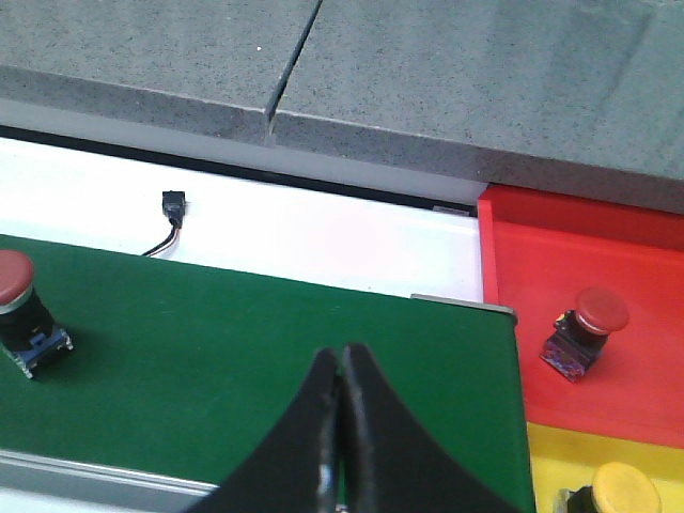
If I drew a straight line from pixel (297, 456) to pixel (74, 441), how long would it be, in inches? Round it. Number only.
11
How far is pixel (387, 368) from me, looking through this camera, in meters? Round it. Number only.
0.35
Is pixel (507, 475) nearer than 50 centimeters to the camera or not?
Yes
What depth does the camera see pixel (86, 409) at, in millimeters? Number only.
309
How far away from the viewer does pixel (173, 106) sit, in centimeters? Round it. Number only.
49
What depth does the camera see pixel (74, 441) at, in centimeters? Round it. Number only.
30
